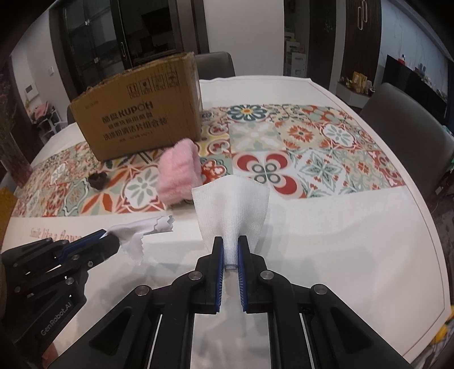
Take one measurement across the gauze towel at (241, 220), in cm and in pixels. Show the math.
Actual size ≈ 5.5 cm
Edges: (199, 229), (266, 215)
Size in pixels = √((266 - 199)² + (229 - 215)²) = 68 px
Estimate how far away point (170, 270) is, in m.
0.167
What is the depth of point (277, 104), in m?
0.388
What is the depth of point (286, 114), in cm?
35.1
